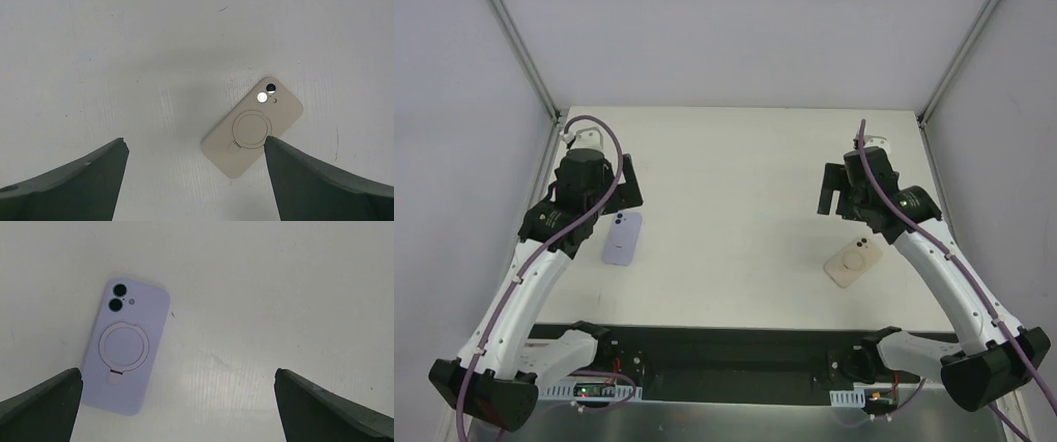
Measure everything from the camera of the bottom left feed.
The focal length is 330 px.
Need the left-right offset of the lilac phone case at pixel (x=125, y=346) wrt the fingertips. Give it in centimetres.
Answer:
Left by 6.2 cm
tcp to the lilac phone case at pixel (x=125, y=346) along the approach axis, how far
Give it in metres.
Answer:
0.148 m
